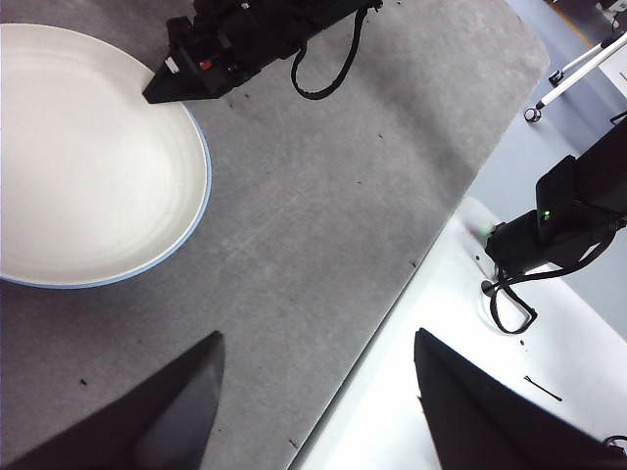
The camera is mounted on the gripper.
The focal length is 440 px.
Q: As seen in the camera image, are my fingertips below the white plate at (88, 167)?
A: Yes.
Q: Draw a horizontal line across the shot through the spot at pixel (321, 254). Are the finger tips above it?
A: No.
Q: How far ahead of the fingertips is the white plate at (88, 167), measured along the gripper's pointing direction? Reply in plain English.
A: The fingertips would come level with the white plate at (88, 167) after a forward move of 216 millimetres.
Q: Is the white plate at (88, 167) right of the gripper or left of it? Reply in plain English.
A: The side of the gripper that the white plate at (88, 167) is on is the left.
